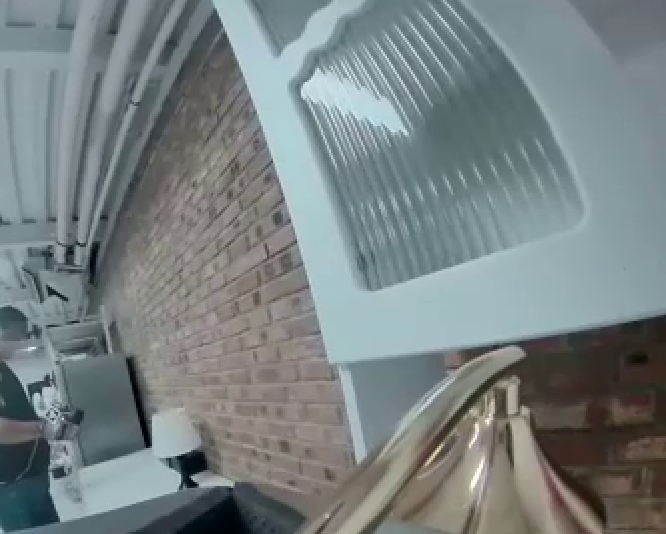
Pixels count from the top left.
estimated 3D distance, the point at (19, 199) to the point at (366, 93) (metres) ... 2.89
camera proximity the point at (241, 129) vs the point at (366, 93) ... point at (366, 93)
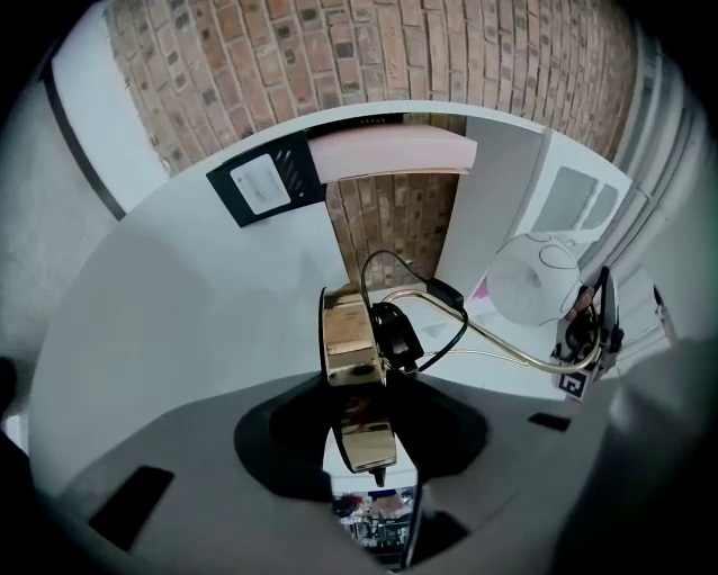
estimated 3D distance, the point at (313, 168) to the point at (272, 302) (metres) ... 0.23
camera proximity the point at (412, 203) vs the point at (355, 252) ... point at (412, 203)
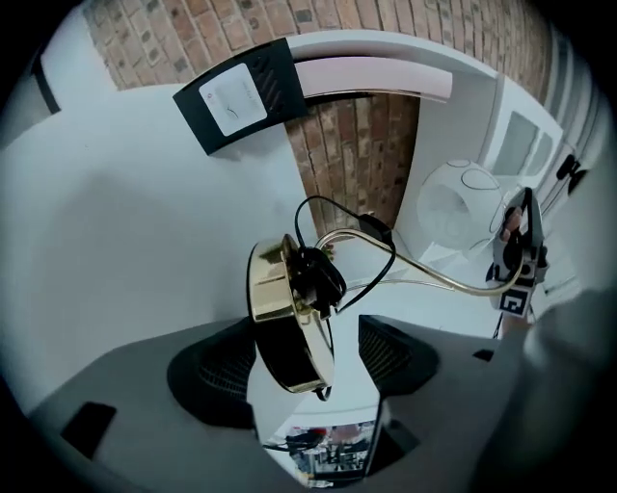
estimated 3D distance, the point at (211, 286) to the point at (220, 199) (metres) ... 0.11
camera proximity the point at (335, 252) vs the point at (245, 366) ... point at (245, 366)
